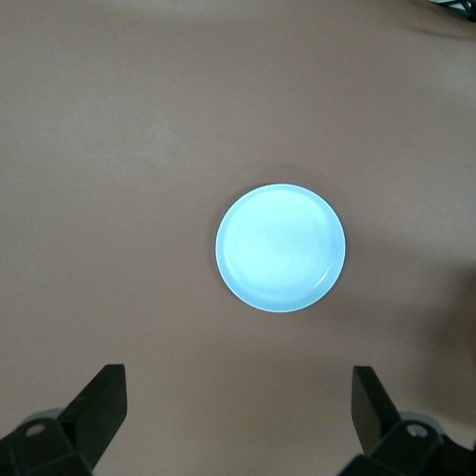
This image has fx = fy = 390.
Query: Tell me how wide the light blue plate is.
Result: 18.5 centimeters
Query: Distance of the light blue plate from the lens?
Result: The camera is 56.6 centimeters from the light blue plate.
